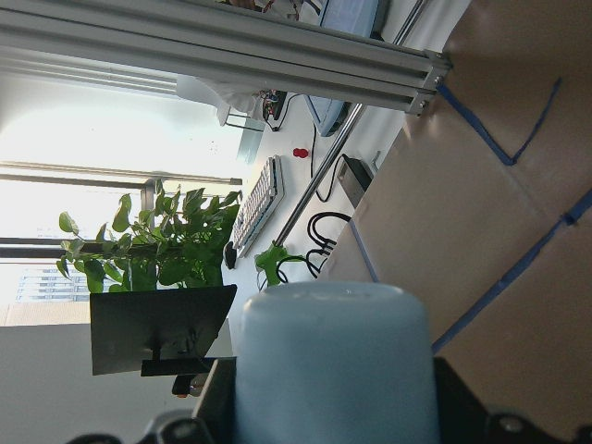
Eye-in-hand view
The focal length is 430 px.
Find out if the spot at pixel <202, 322> is farther than 50 centimeters from the camera
Yes or no?
yes
Find out if the spot at pixel <476, 135> is farther than 69 centimeters from the camera
Yes or no?
no
Find out if the spot at pixel <567, 43> is farther than 80 centimeters from the camera
Yes or no?
no
